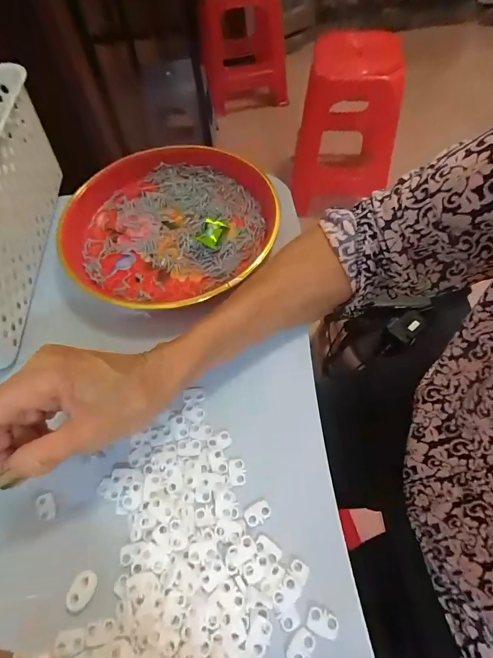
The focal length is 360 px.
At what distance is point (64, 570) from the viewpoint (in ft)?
0.793

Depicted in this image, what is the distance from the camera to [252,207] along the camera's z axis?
1.296 feet

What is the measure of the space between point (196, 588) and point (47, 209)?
39.0 centimetres

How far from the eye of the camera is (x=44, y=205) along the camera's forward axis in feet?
1.293

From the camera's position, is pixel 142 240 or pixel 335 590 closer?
pixel 335 590

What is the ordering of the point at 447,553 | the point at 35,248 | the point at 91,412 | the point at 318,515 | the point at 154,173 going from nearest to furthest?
the point at 91,412, the point at 318,515, the point at 447,553, the point at 35,248, the point at 154,173

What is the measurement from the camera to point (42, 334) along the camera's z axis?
33.4 cm

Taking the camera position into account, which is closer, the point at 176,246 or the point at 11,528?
the point at 11,528

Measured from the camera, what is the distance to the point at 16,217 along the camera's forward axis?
338 millimetres

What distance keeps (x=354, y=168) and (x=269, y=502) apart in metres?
1.468

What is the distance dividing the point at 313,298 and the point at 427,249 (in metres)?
0.104

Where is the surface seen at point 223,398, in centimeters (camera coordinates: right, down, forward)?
(-1.9, 5.7, 29.5)

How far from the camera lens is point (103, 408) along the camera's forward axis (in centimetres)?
21.9

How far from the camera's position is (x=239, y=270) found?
35.6 centimetres

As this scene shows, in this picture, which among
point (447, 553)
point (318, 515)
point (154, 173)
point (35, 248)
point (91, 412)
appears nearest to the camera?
point (91, 412)

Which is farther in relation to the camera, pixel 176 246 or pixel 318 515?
pixel 176 246

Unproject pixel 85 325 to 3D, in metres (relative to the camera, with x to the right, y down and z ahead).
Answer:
(-0.151, -0.003, 0.338)

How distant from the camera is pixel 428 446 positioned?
347 millimetres

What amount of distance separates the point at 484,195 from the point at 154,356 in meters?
0.242

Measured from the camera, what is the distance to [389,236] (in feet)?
0.955

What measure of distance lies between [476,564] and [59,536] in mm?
332

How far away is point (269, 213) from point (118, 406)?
258mm

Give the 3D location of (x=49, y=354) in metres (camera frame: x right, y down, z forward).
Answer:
(-0.120, 0.015, 0.219)
